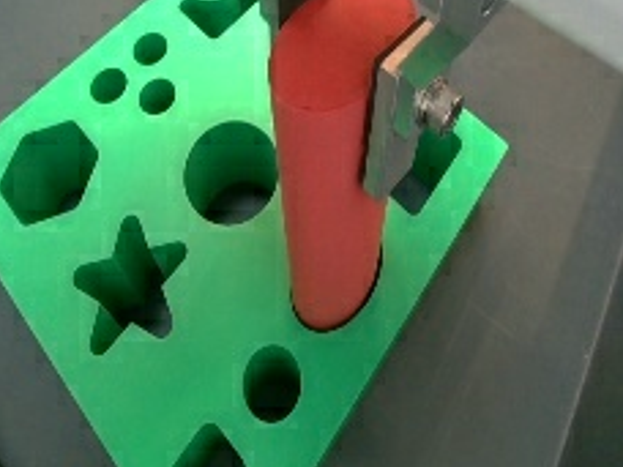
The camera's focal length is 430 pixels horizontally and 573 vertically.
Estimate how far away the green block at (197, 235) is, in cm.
22.6
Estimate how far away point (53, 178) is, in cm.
27.0
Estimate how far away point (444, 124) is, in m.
0.105
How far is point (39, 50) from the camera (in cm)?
33.8
